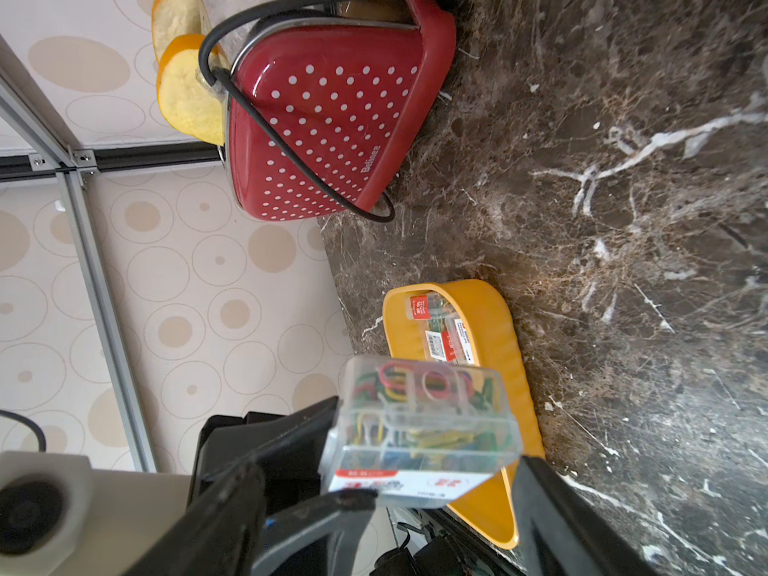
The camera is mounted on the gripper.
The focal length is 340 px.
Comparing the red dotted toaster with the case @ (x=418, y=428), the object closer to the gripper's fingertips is the case.
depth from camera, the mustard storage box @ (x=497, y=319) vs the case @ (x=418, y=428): farther
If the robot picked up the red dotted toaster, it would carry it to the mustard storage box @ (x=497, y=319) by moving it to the right in the frame.
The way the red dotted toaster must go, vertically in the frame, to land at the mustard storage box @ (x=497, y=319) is down.
